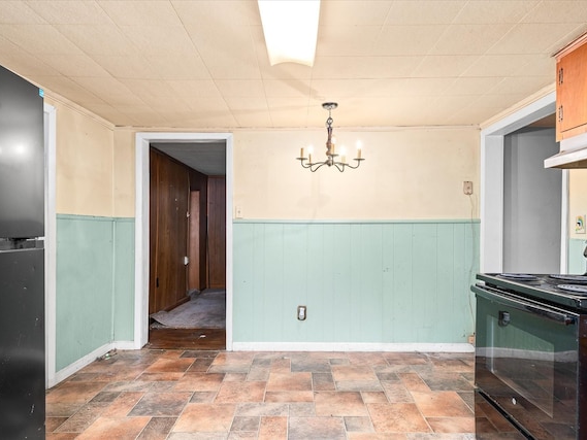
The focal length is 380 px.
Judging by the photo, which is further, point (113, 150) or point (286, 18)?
point (113, 150)

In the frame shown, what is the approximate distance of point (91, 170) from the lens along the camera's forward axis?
10.8 ft

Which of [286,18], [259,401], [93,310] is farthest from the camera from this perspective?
[93,310]

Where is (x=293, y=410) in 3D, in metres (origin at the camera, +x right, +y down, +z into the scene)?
(0.00, 1.20, 2.38)

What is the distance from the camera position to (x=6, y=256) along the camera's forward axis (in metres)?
1.04

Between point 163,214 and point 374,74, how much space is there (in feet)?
11.6

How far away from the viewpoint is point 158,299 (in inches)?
191

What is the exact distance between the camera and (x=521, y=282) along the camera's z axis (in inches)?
61.3

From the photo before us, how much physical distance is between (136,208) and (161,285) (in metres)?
1.64

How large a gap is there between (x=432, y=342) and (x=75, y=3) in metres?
3.57

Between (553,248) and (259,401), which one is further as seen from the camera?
(553,248)

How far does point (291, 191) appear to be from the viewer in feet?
11.8

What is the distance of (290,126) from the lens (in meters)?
3.52

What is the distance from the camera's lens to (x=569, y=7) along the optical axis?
1.58m

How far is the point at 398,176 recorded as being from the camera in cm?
354

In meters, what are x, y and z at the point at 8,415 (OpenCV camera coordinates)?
(-0.76, 0.53, 1.05)

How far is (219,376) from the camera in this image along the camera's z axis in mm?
2945

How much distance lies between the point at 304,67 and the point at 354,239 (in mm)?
1787

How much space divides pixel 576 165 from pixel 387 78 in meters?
1.17

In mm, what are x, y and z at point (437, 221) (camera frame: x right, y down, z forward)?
(1360, 10, 3510)

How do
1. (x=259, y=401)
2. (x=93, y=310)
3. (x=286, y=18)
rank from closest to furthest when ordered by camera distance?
(x=286, y=18)
(x=259, y=401)
(x=93, y=310)

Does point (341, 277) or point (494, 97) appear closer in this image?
point (494, 97)

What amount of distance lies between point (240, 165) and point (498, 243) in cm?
250
